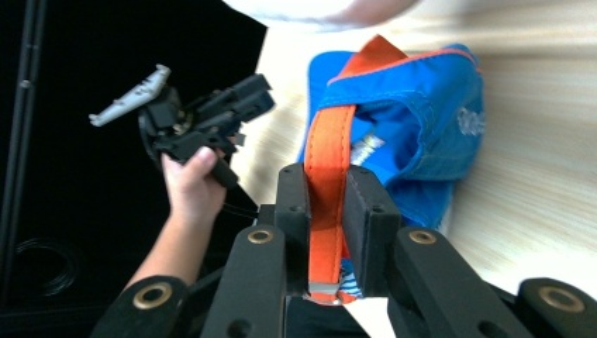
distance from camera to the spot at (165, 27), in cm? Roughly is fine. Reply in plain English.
The spot at (165, 27) is at a depth of 103 cm.

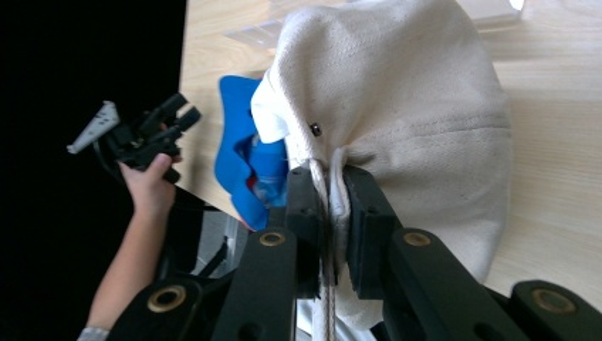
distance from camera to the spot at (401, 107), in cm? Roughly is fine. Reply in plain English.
The spot at (401, 107) is at a depth of 12 cm.

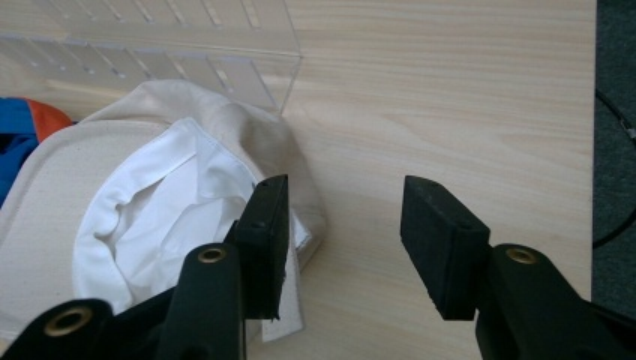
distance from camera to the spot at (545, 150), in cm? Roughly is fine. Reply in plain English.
The spot at (545, 150) is at a depth of 23 cm.

